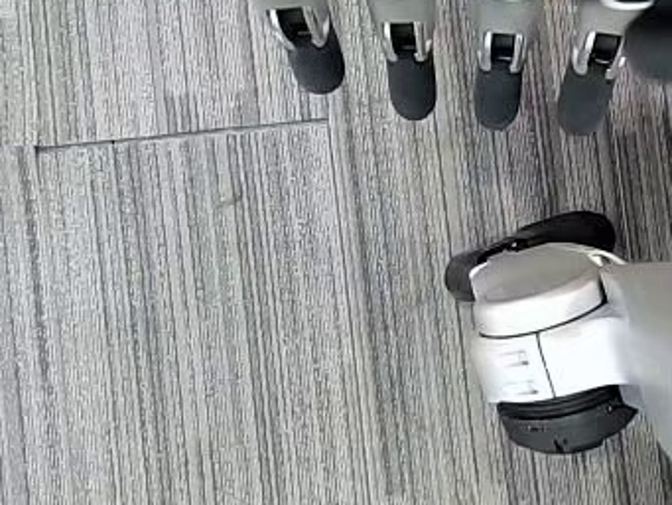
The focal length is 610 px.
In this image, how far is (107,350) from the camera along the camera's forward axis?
0.710 m

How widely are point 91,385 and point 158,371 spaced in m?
0.071

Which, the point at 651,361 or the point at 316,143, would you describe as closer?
the point at 651,361

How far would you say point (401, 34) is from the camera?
163 millimetres

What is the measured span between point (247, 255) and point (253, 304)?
5.3 centimetres

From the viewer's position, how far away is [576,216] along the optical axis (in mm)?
608

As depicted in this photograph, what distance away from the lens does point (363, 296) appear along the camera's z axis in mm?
662

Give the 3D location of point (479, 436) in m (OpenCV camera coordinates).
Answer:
(0.149, 0.193, 0.629)

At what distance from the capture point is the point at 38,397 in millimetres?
720

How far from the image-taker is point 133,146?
72.1cm

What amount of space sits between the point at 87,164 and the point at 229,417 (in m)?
0.309

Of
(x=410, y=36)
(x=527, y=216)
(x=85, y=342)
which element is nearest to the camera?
(x=410, y=36)

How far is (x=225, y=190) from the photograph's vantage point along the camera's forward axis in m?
0.698

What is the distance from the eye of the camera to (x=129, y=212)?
0.716 metres

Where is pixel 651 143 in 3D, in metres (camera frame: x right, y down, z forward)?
(0.331, -0.117, 0.611)

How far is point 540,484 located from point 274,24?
0.590m

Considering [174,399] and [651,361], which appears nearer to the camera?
[651,361]

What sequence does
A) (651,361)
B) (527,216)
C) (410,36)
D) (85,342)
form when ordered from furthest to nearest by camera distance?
1. (85,342)
2. (527,216)
3. (651,361)
4. (410,36)

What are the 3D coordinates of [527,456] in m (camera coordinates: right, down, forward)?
(0.197, 0.213, 0.618)

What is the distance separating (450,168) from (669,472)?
0.392 m

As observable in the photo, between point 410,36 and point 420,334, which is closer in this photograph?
point 410,36

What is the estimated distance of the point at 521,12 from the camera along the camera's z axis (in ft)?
0.464

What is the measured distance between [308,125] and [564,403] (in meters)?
0.450
